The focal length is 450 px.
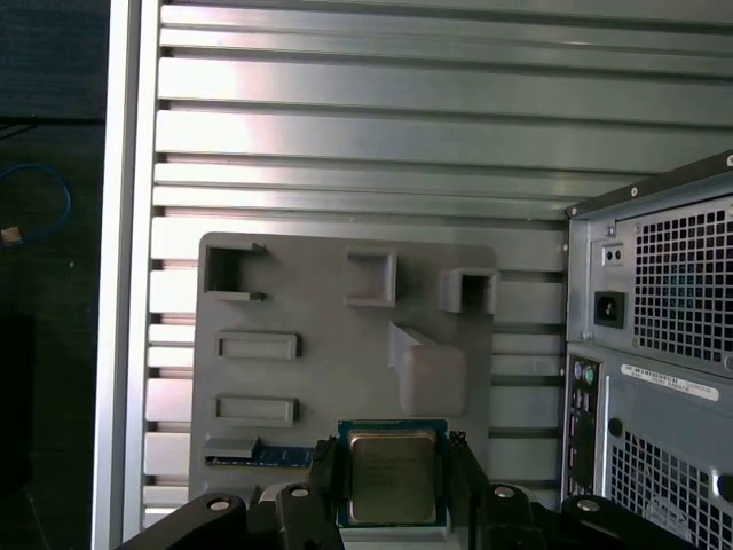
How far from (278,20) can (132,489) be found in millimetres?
366

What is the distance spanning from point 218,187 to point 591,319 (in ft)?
0.950

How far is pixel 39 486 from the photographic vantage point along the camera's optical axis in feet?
3.716

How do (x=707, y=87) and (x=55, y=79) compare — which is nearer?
(x=707, y=87)

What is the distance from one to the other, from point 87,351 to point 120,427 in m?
0.965

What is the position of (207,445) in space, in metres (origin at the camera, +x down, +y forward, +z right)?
(0.114, 0.311, -0.110)

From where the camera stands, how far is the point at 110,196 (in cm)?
33.1

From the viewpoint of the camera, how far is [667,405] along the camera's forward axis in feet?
0.742

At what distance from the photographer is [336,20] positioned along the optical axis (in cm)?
34.0

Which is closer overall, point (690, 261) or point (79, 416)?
point (690, 261)

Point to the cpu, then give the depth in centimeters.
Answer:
(393, 474), 15.0 centimeters

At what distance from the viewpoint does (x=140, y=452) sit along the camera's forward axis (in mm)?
330

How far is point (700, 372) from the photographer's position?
0.714 feet

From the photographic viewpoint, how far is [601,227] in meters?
0.318

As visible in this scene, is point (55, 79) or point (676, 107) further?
point (55, 79)

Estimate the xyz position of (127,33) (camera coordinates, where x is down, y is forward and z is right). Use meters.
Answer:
(-0.184, 0.334, -0.179)

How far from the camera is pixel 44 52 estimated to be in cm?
115.0

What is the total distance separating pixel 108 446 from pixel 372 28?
36.9 centimetres
